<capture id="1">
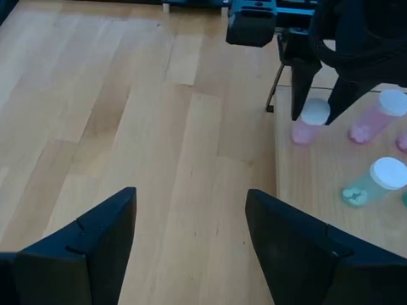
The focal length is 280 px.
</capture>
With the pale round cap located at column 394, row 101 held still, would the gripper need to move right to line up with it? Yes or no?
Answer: Yes
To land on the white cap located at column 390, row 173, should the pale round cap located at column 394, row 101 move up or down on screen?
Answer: Down
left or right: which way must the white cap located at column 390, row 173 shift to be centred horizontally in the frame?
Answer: Left
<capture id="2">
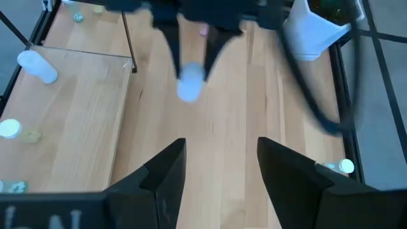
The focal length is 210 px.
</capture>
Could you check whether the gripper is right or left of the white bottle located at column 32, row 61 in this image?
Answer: Right
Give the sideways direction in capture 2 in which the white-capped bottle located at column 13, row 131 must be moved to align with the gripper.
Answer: Right
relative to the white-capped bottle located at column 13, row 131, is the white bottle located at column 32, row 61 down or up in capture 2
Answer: Up
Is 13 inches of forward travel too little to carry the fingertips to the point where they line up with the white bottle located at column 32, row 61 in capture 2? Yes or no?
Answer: No
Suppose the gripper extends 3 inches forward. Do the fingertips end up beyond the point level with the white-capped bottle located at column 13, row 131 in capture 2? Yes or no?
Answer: No
